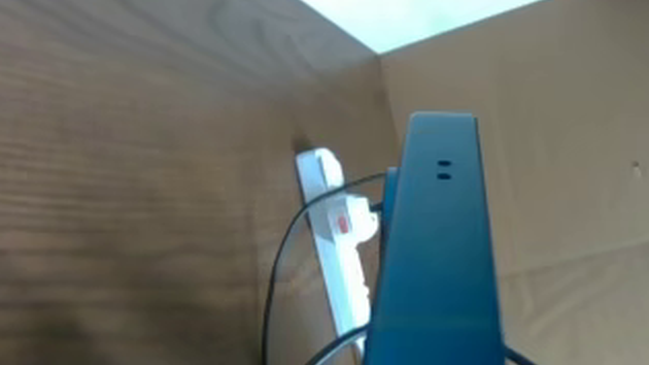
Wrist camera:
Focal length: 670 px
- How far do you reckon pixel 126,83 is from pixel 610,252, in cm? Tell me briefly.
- As the crow flies, pixel 126,83 to pixel 610,252 is 76.5 cm.
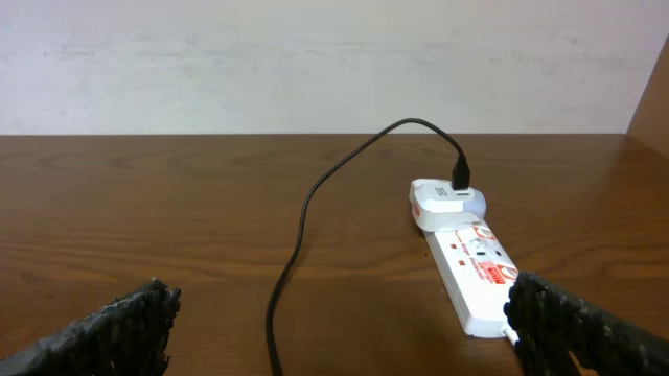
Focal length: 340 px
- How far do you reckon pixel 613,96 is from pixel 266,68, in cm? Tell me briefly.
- As the crow flies, pixel 613,96 to pixel 266,68 is 61.4 cm.
